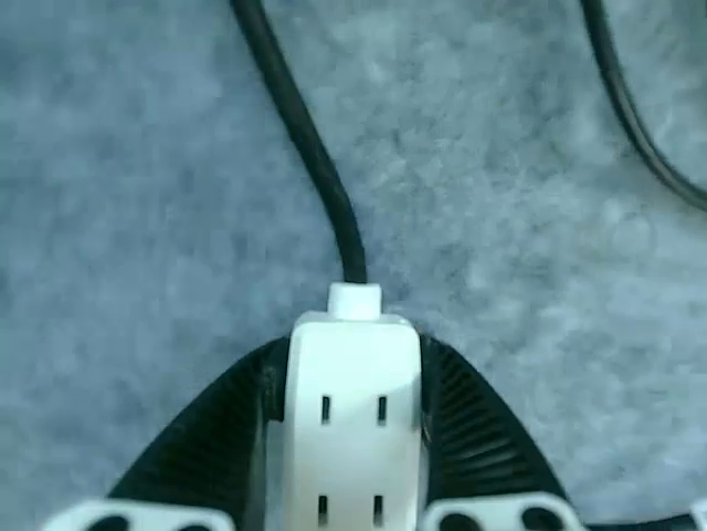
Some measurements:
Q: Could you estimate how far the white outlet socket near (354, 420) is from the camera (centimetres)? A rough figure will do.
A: 11 cm
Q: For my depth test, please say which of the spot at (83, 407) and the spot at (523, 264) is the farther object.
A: the spot at (83, 407)
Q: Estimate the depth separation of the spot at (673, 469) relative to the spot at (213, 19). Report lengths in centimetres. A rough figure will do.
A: 4 cm
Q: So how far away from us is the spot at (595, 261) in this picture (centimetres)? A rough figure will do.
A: 13 cm
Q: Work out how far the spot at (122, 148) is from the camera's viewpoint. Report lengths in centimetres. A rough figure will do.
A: 12 cm
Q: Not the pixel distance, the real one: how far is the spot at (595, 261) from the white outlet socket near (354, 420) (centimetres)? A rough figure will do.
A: 7 cm
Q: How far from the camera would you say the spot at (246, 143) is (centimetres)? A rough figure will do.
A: 12 cm
